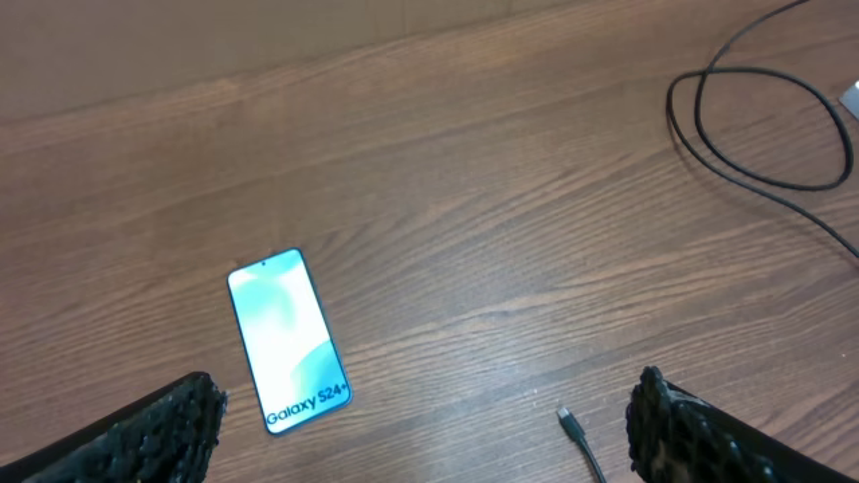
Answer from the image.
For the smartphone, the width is 75mm.
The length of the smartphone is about 156mm.
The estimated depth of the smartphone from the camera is 384mm.
